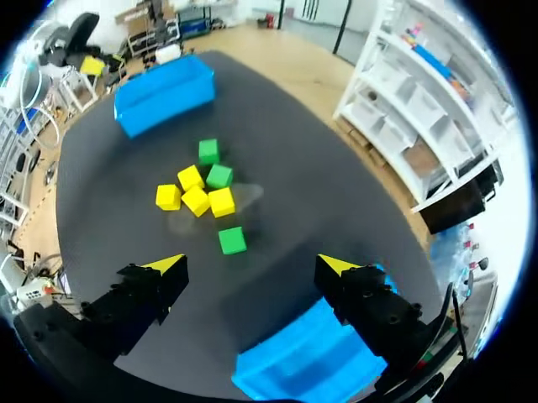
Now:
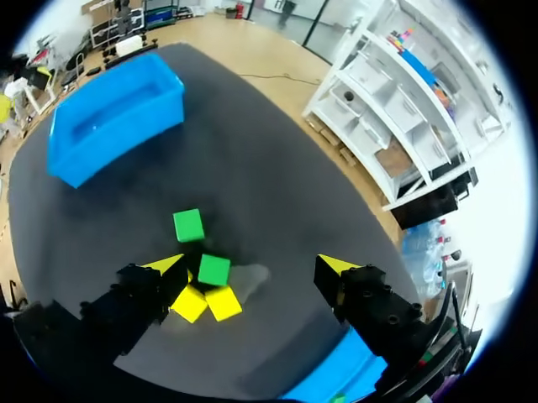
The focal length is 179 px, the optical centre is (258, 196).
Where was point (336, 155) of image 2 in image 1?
[365, 155]
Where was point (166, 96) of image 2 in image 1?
[202, 81]
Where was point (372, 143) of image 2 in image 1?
[398, 142]
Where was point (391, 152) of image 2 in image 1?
[418, 151]
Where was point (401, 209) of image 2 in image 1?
[430, 211]
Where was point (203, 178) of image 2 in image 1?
[224, 130]
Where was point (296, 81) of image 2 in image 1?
[327, 87]
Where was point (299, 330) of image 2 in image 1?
[284, 251]
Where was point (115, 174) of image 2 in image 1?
[164, 129]
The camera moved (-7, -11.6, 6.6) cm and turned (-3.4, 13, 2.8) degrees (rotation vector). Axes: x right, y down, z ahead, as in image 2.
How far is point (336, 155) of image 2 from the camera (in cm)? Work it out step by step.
In image 1: (365, 155)
Lens distortion: too large to triangulate
Estimated depth: about 127.4 cm
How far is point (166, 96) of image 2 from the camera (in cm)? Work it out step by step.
In image 1: (202, 81)
Lens distortion: too large to triangulate
Estimated depth: about 18.1 cm
